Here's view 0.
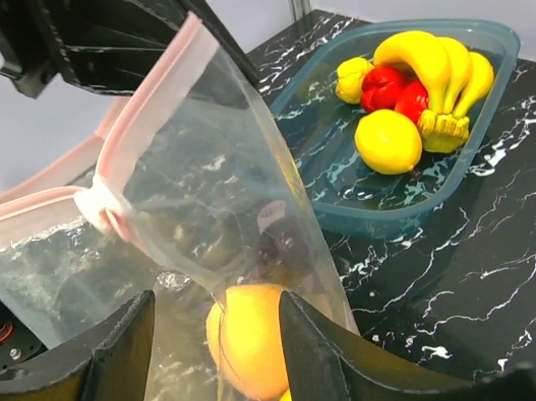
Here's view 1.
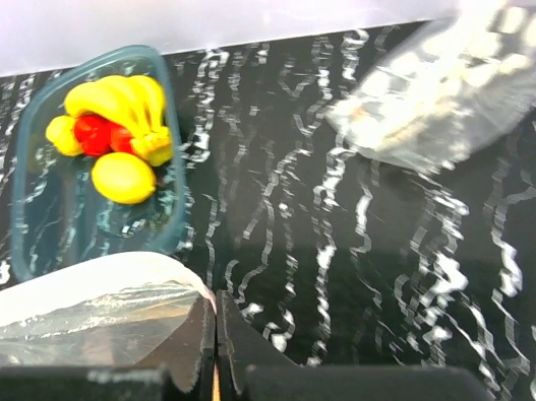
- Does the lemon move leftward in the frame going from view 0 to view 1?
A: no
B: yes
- B
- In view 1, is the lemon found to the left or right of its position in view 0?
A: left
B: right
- A
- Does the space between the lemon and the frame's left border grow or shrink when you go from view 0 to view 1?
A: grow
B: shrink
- B
